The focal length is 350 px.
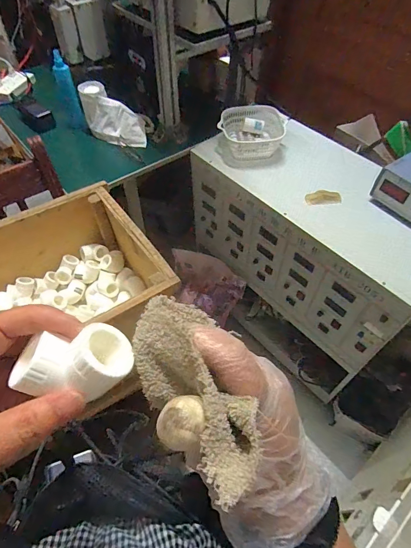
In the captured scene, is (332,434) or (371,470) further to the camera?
(332,434)

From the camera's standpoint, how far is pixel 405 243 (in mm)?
817

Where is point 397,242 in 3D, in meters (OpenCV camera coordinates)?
(0.455, -0.076, 0.827)

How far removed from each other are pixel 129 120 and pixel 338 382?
3.635ft

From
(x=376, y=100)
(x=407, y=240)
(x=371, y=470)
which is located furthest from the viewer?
(x=371, y=470)

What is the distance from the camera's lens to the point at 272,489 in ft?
0.590

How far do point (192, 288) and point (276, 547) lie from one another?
125.9 cm

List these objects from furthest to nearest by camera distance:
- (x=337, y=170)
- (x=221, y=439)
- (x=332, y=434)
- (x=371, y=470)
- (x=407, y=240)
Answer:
1. (x=332, y=434)
2. (x=371, y=470)
3. (x=337, y=170)
4. (x=407, y=240)
5. (x=221, y=439)

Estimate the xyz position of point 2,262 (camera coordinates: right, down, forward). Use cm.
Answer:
(-40.5, -2.4, 69.5)

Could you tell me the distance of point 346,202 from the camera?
89.0cm

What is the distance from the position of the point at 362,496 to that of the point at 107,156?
3.851 feet

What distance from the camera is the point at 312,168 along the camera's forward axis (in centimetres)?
94.8

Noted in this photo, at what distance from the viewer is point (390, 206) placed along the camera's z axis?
2.754 ft

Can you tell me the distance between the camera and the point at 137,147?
1.036 meters

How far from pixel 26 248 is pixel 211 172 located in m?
0.544

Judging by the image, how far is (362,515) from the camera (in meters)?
0.787

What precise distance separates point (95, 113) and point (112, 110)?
0.181ft

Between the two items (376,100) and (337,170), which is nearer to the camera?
(337,170)

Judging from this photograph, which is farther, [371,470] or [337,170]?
[371,470]

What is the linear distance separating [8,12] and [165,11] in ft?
5.529

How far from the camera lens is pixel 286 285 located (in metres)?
1.026

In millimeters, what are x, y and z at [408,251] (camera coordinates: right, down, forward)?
(471, -53, 810)

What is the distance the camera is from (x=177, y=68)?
947 millimetres
